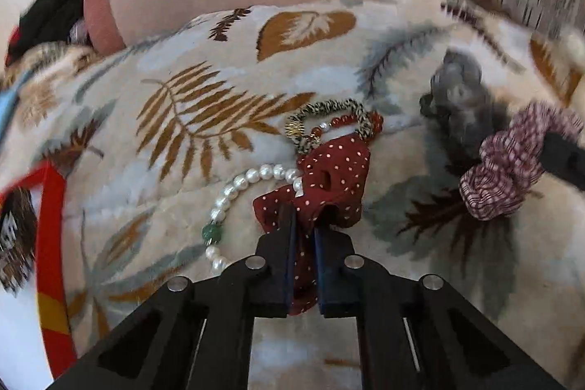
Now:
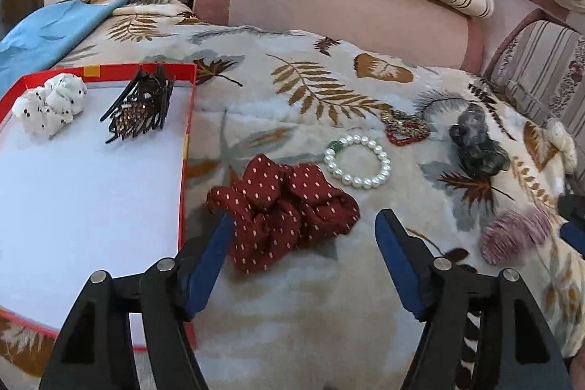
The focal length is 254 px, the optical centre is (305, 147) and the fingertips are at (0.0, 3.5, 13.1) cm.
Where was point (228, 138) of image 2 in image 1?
[88, 257]
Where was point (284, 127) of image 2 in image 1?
[140, 216]
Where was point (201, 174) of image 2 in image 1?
[76, 313]
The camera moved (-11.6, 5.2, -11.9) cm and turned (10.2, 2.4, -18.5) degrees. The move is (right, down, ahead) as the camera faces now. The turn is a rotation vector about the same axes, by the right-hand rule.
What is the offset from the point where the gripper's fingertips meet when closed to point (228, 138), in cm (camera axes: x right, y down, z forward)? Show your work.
Match in image 1: (88, 257)
Lens distortion: too large to triangulate
Depth by eye ≈ 22.2 cm
Right of the camera ≈ -6.9 cm
Down from the camera ≈ -0.7 cm
From the fingertips = (right, down, depth) - fingertips = (-6.9, -0.7, 22.2) - (0.0, 3.5, 13.1) = (-6.9, -4.2, 9.1) cm
Between the fingers? no
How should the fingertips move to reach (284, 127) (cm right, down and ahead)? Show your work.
Match in image 1: (140, 216)
Lens distortion: too large to triangulate
Depth by eye ≈ 25.2 cm
Right of the camera = (x - centre x) · depth / focal length = (284 - 305) · 25.2 / 254 = -2.1 cm
Down from the camera = (y - centre y) · depth / focal length = (127 - 147) · 25.2 / 254 = -2.0 cm
From the fingertips = (right, down, depth) - fingertips = (-2.1, -2.0, 25.2) - (0.0, 3.5, 13.1) = (-2.1, -5.5, 12.1) cm
Between the fingers? no
